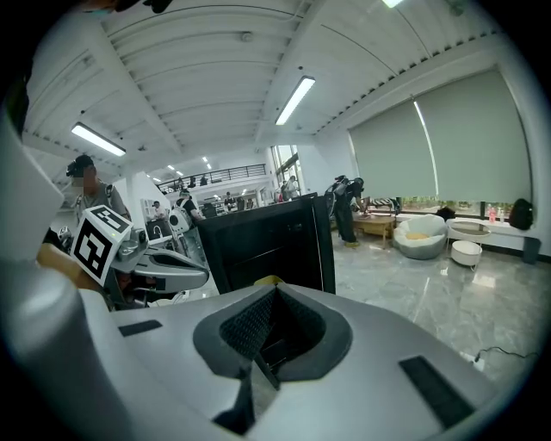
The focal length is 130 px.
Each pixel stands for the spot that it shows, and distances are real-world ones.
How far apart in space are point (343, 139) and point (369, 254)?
2.855 m

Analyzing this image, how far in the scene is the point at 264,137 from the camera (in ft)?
10.484

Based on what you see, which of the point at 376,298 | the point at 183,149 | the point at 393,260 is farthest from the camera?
the point at 183,149

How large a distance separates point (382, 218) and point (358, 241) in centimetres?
63.7

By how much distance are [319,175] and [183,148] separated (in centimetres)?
395.3

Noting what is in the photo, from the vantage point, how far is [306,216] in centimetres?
46.5

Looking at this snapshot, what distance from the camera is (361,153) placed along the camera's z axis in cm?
263.5

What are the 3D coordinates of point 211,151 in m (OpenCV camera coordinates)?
(-1.651, -1.731, 2.879)

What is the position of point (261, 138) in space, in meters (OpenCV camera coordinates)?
(-0.411, -2.195, 3.174)

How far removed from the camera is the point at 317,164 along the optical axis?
12.928ft

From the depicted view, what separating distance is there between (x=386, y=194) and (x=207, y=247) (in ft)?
10.952

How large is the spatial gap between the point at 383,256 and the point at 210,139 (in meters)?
4.201

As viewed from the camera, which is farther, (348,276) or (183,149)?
(183,149)

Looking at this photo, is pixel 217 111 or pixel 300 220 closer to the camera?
pixel 300 220

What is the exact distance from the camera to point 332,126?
286.2 centimetres

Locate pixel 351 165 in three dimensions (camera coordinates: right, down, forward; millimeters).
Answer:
(1887, -1346, 2869)

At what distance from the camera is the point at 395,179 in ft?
6.729

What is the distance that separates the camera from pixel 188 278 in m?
0.159

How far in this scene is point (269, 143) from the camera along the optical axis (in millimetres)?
3289

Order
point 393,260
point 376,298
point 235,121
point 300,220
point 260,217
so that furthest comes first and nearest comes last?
1. point 235,121
2. point 393,260
3. point 376,298
4. point 300,220
5. point 260,217

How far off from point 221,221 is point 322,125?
13.321 feet

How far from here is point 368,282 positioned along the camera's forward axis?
1204 mm

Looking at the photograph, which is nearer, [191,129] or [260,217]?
[260,217]
